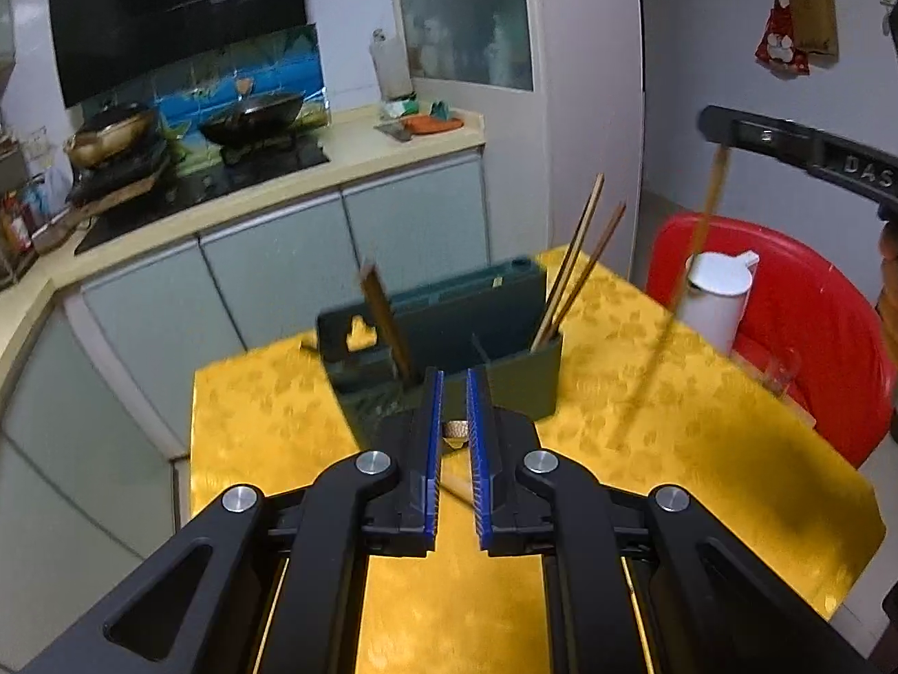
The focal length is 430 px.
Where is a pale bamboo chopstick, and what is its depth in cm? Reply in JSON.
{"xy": [596, 188], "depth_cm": 37.5}
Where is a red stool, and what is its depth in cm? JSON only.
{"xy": [803, 306], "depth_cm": 64.1}
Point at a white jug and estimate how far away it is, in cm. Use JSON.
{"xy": [719, 288], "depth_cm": 61.9}
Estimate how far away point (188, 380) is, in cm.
99.6
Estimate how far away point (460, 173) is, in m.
1.10
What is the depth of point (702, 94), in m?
1.71
